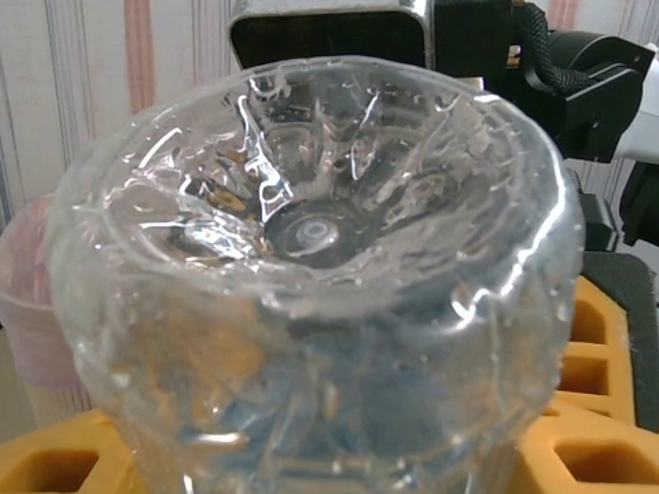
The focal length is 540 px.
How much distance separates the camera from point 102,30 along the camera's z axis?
2.192ft

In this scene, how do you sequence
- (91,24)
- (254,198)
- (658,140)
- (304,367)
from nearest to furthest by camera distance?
(304,367) < (254,198) < (658,140) < (91,24)

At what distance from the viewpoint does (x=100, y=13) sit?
65.9 centimetres

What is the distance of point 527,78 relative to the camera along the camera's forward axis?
0.711 ft

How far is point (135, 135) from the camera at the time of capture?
0.284ft

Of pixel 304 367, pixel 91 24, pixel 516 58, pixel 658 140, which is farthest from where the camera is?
pixel 91 24

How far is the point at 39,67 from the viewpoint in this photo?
69.3 cm

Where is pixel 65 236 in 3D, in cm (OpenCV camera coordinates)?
(-3.3, -0.1, 6.5)

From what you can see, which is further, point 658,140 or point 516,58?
point 658,140

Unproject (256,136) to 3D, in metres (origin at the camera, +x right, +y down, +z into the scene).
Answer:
(-0.014, -0.020, 0.097)

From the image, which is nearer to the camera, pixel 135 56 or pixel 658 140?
pixel 658 140

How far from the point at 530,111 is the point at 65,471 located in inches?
8.28

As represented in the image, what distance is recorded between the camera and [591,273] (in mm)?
126

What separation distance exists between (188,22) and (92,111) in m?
0.186

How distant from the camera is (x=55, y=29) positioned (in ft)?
2.199

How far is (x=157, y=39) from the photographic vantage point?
2.198 feet

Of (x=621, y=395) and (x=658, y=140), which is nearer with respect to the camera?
(x=621, y=395)

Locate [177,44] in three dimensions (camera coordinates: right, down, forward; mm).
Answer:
(-196, -261, 671)

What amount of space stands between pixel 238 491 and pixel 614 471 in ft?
0.163

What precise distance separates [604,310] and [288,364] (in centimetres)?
9.2

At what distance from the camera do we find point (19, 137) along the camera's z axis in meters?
0.739

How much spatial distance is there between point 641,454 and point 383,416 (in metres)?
0.037

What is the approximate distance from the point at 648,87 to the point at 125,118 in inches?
24.88
